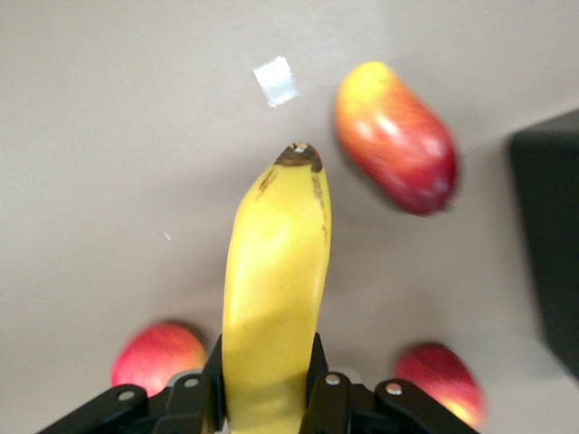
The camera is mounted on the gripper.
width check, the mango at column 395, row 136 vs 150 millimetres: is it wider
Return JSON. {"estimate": false}
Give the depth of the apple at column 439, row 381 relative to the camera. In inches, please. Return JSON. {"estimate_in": 11.6}
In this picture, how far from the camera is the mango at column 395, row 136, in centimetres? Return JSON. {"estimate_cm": 23.5}
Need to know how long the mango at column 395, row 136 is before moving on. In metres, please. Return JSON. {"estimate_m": 0.113}
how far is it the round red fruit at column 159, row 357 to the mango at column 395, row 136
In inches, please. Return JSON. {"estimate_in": 9.9}
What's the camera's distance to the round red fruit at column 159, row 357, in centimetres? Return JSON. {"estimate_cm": 28.8}
